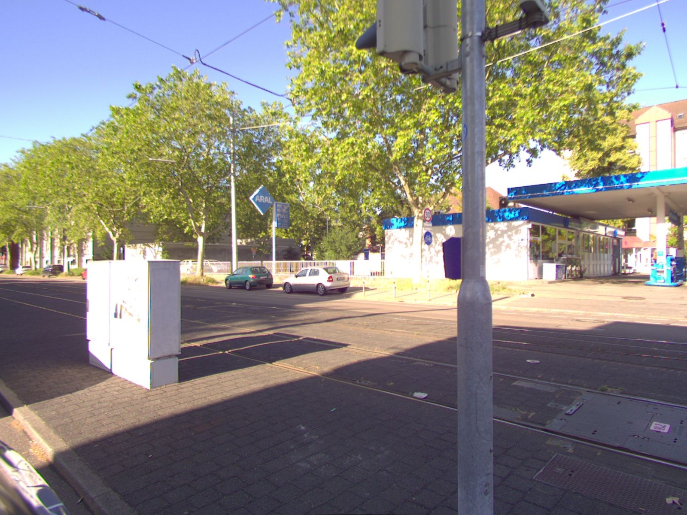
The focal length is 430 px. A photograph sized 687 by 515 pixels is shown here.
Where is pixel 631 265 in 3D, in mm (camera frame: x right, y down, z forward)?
(33449, 840, 48438)

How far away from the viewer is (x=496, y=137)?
1.88m

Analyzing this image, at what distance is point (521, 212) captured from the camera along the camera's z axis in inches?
883

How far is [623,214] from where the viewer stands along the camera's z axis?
2969 cm

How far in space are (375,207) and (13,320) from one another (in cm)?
5372

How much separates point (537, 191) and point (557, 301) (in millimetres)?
8330

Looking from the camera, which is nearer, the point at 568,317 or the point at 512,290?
the point at 568,317

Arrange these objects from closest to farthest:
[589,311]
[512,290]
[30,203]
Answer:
[589,311] < [512,290] < [30,203]

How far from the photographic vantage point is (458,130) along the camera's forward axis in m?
1.84

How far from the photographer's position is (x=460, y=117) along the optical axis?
1.89m

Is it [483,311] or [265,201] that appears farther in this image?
[265,201]

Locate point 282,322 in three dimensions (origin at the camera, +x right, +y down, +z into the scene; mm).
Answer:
(-1376, 1458, 9885)

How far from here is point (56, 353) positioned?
6.91m

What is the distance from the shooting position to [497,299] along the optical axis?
55.1ft

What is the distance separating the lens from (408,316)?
10.9m

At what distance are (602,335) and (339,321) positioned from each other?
5.39 m

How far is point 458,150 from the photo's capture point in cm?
185

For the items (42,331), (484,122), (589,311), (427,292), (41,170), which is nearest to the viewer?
(484,122)

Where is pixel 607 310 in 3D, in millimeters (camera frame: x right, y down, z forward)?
(8281, 1628, 13127)

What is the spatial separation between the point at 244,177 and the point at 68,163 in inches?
756

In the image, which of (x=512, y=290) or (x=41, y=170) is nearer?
(x=512, y=290)

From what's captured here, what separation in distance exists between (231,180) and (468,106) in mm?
36602

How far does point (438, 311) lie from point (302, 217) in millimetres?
44604
